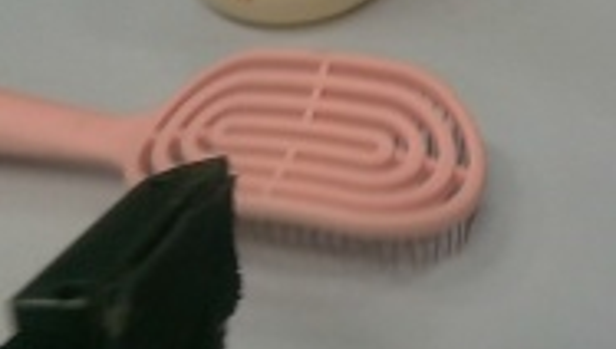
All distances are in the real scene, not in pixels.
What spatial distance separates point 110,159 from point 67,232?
0.098 feet

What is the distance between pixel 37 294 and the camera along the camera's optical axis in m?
0.07

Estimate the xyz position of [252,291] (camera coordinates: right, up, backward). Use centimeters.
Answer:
(-1.6, -3.7, -23.2)

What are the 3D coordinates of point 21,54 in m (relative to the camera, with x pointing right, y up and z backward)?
(-0.126, 0.054, -0.344)

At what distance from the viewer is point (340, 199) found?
0.686 ft

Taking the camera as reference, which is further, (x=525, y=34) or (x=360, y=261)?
(x=525, y=34)

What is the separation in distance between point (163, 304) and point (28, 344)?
0.01m

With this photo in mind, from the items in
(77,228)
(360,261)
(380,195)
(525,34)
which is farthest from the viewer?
(525,34)

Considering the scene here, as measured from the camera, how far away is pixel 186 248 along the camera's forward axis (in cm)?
8.2

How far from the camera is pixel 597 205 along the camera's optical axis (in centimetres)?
23.2

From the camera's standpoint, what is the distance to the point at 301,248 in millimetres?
241

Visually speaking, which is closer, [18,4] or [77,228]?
[77,228]

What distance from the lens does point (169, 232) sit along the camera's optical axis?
81 mm

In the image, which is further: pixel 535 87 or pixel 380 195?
pixel 535 87

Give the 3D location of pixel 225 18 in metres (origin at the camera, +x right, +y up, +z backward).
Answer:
(-0.037, 0.073, -0.344)

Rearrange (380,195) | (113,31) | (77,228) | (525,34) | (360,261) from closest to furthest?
(380,195) → (360,261) → (77,228) → (525,34) → (113,31)

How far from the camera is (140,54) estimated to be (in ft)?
1.09

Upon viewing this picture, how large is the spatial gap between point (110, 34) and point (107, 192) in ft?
0.34

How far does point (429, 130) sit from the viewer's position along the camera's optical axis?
0.753 feet

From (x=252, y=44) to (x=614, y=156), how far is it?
0.16m

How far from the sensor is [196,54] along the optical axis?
0.33 metres

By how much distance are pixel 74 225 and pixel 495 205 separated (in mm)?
147

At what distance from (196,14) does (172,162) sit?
5.17 inches
